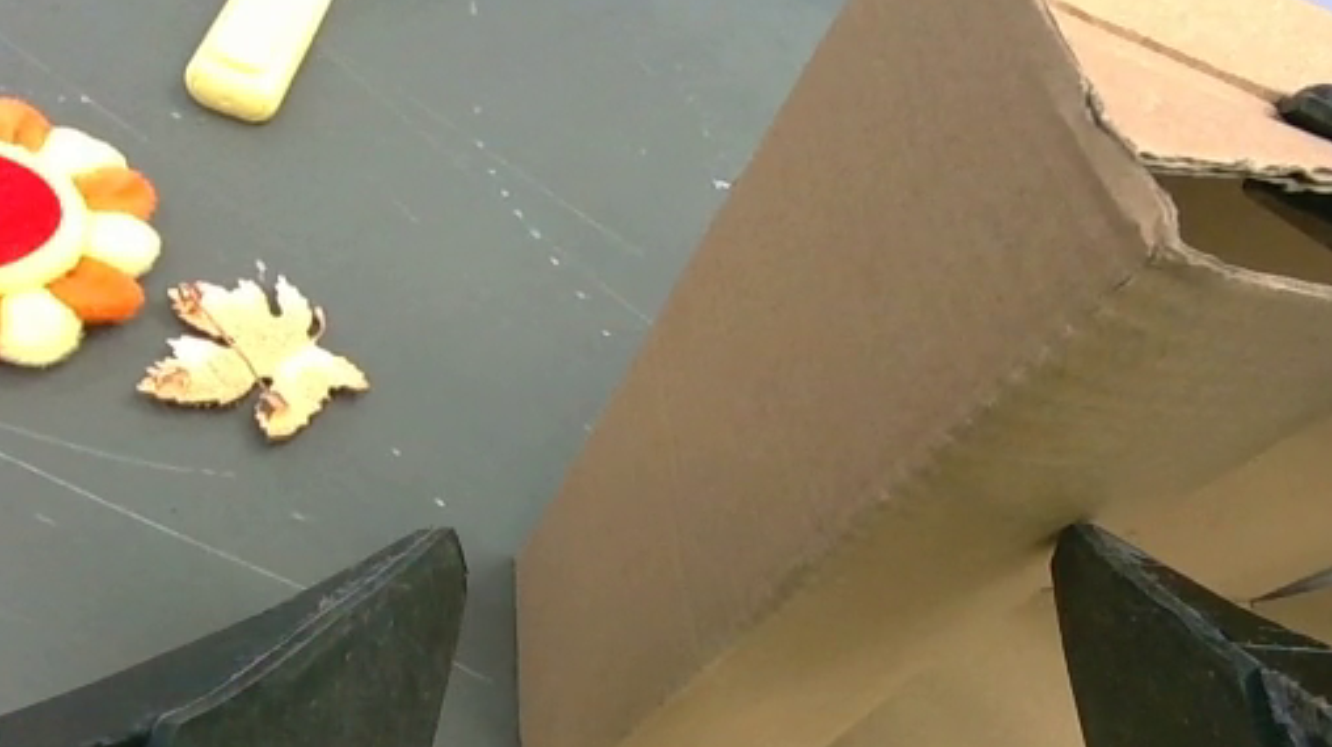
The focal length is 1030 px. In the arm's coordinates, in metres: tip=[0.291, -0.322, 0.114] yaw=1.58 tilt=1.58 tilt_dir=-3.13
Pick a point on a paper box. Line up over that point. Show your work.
Paper box: at (989, 307)
Spot straight below the gripper: (751, 552)
Gap right in the picture ~ -0.002 m
Gap up in the picture ~ -0.008 m, ignoring height (the point only appears above the landing spot because of the viewpoint)
Picture right, in the arm's axes = (cos(yaw), sin(yaw)) = (cos(1.58), sin(1.58)) = (-0.009, 1.000)
Picture up, in the arm's axes = (-sin(yaw), cos(yaw)) = (-1.000, -0.009)
Move = gap right * picture right + gap up * picture up = -0.002 * (-0.009, 1.000) + (-0.008) * (-1.000, -0.009) = (0.008, -0.002) m
Target = tip + move = (0.291, -0.322) + (0.008, -0.002) = (0.299, -0.324) m
Distance to move = sqrt(0.008**2 + (-0.002)**2) = 0.008 m
Lined up before the move (within 0.02 m)? 0.008 < 0.02, so yes
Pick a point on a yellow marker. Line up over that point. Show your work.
Yellow marker: at (250, 53)
Spot straight below the gripper: (751, 552)
Gap right in the picture ~ -0.118 m
Gap up in the picture ~ 0.171 m
Picture right, in the arm's axes = (cos(yaw), sin(yaw)) = (cos(1.58), sin(1.58)) = (-0.009, 1.000)
Picture up, in the arm's axes = (-sin(yaw), cos(yaw)) = (-1.000, -0.009)
Move = gap right * picture right + gap up * picture up = -0.118 * (-0.009, 1.000) + 0.171 * (-1.000, -0.009) = (-0.170, -0.120) m
Target = tip + move = (0.291, -0.322) + (-0.170, -0.120) = (0.121, -0.442) m
Distance to move = sqrt((-0.170)**2 + (-0.120)**2) = 0.208 m
Lined up before the move (within 0.02 m)? 0.208 >= 0.02, so no
